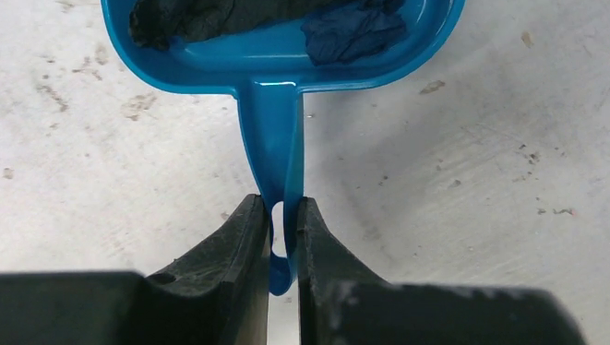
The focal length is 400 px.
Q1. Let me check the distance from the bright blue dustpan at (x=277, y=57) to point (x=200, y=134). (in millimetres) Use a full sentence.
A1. The distance of the bright blue dustpan at (x=277, y=57) from point (x=200, y=134) is about 83 millimetres.

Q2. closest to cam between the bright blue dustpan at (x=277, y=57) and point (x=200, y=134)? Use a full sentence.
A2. Of the bright blue dustpan at (x=277, y=57) and point (x=200, y=134), the camera is closer to the bright blue dustpan at (x=277, y=57).

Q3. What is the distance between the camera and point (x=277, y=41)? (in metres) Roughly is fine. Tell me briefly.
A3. Looking through the camera, point (x=277, y=41) is about 0.14 metres away.

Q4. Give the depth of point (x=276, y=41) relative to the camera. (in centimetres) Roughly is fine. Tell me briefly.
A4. The z-distance from the camera to point (x=276, y=41) is 14 centimetres.

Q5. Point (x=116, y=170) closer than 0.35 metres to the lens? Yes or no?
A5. yes

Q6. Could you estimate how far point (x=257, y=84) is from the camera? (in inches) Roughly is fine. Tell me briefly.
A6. Point (x=257, y=84) lies at roughly 5 inches from the camera.

